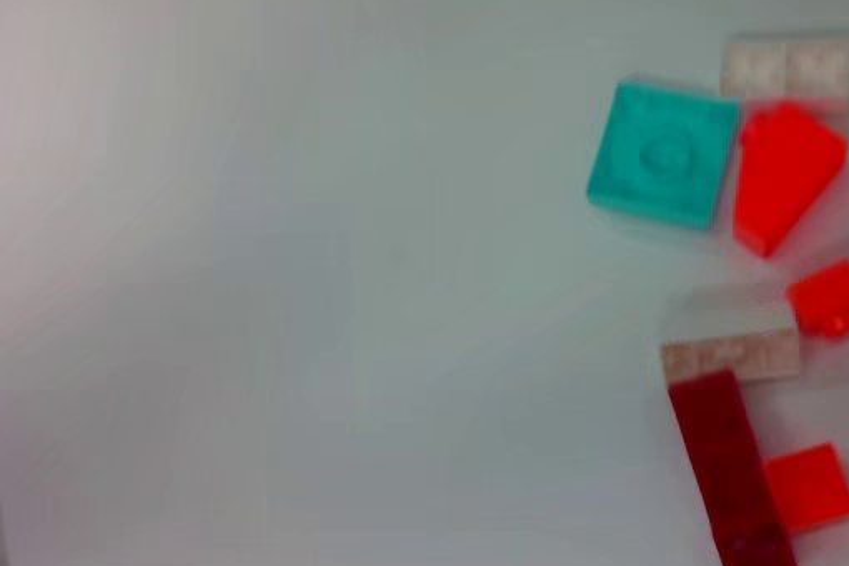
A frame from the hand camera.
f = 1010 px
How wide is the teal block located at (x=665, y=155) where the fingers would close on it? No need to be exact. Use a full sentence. The real width of the teal block located at (x=665, y=155) is roughly 3 cm.
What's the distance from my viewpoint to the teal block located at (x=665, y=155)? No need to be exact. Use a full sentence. The teal block located at (x=665, y=155) is at a depth of 25 cm.
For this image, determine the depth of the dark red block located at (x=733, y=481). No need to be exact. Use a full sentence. Along the camera's viewing axis, the dark red block located at (x=733, y=481) is 22 cm out.
